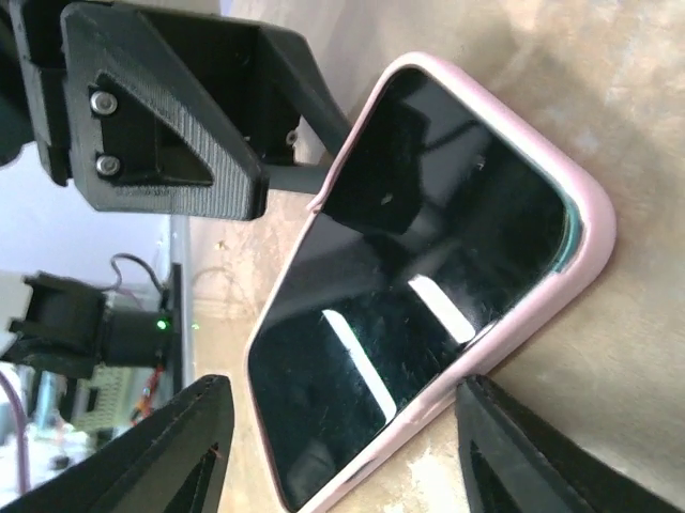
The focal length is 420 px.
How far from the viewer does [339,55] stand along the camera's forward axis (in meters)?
0.197

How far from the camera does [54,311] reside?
38.4 cm

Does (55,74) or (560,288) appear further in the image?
(55,74)

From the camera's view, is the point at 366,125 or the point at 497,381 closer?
the point at 497,381

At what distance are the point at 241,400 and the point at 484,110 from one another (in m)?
0.215

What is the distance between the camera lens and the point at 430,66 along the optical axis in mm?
108

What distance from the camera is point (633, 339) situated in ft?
0.237

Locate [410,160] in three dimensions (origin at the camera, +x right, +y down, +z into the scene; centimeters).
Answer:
(1.8, -2.5, 11.3)

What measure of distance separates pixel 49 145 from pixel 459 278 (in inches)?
5.74

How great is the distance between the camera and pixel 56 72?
0.445 feet

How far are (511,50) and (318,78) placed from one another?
0.244ft

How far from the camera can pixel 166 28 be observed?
0.144 meters

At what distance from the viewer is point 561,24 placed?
0.094m

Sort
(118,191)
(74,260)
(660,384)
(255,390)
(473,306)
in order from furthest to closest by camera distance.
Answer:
(74,260), (255,390), (118,191), (473,306), (660,384)

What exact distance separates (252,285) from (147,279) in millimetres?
627

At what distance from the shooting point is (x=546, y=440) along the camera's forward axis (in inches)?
2.45

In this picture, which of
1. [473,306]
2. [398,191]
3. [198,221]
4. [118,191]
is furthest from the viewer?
[198,221]

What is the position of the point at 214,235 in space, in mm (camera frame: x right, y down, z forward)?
(-114, -17, 373)

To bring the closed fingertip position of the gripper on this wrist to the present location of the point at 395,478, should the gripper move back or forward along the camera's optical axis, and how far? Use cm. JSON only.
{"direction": "forward", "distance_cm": 2.4}

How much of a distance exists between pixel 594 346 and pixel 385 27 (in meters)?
0.139

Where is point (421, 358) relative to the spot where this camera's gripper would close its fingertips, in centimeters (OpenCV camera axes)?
(1.8, -0.8, 0.6)

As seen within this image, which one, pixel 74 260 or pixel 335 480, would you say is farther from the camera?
pixel 74 260

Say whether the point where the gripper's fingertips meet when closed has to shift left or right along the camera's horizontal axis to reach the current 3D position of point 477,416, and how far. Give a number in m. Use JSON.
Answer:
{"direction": "right", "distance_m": 0.026}

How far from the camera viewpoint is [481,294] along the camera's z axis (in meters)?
0.089

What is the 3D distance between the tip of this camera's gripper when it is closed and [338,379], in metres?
0.036

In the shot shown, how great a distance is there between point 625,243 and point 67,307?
44.7 centimetres

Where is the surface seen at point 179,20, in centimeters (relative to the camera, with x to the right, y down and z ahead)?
(-5.7, -8.2, 14.6)
